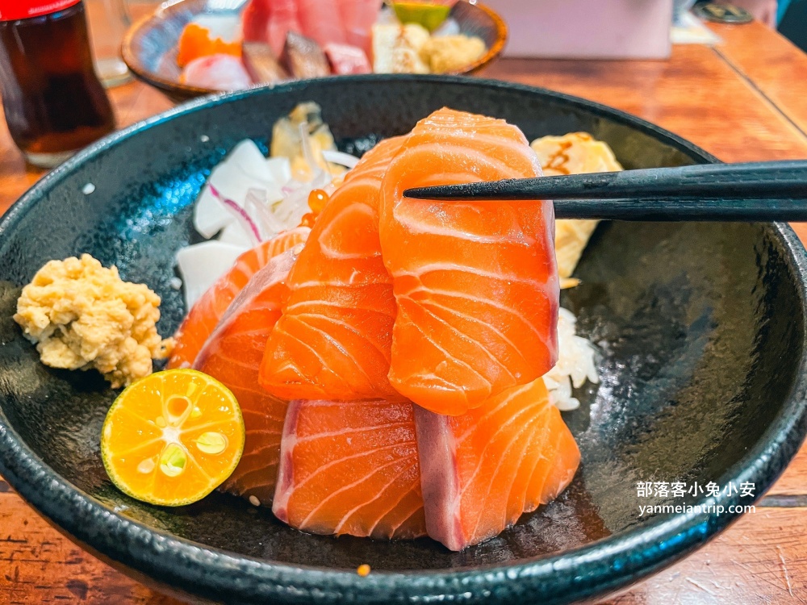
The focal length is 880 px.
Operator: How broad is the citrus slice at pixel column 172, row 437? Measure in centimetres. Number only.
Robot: 3.2
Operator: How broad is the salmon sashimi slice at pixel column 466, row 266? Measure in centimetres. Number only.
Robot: 3.7
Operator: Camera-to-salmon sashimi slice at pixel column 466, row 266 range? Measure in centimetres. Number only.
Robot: 19.6
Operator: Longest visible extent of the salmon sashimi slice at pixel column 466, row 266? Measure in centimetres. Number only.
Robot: 6.7
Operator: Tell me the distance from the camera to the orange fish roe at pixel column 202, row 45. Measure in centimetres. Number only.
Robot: 42.0
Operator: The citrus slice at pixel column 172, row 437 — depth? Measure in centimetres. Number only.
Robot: 21.2
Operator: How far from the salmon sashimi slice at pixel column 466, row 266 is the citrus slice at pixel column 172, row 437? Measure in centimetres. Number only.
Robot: 8.3
